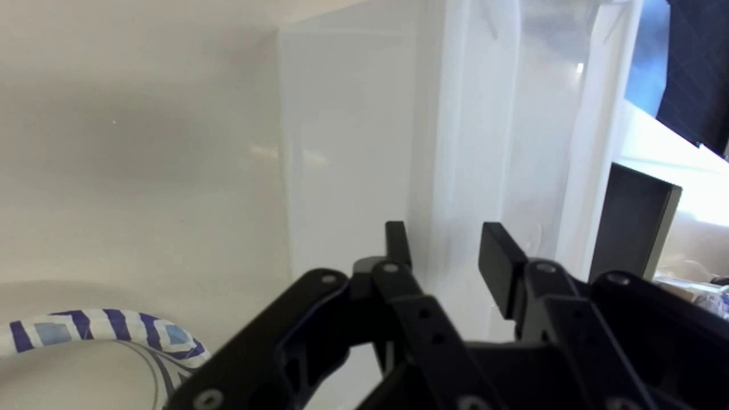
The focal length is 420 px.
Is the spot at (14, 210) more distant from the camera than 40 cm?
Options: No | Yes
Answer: No
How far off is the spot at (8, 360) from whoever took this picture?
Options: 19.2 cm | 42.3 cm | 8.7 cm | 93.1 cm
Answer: 19.2 cm
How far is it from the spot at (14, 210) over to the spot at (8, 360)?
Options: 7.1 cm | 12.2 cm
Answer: 7.1 cm
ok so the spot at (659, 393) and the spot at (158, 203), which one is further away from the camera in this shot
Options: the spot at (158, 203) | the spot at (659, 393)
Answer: the spot at (158, 203)
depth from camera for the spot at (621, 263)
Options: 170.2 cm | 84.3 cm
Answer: 84.3 cm
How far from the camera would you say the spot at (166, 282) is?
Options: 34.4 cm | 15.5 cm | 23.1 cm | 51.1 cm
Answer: 23.1 cm
